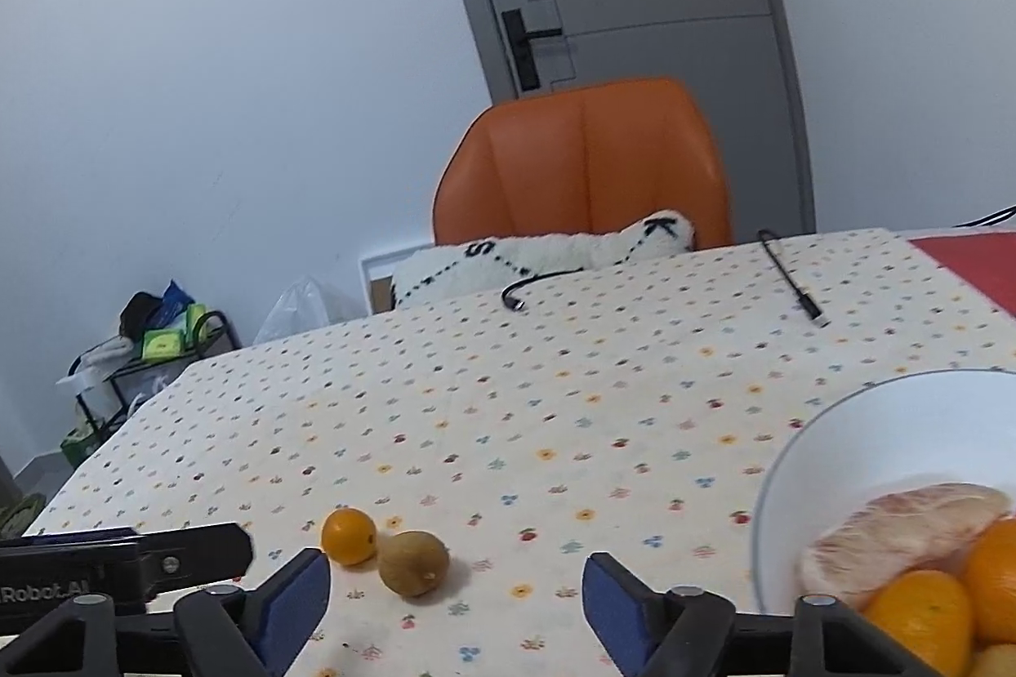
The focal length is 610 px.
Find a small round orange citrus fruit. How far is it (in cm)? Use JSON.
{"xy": [349, 536], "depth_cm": 25.4}
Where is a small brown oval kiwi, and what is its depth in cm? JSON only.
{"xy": [413, 563], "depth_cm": 22.7}
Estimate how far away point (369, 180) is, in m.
1.658
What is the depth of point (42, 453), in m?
2.336
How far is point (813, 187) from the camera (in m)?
1.458
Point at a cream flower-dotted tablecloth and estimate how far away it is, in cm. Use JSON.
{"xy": [601, 399], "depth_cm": 32.6}
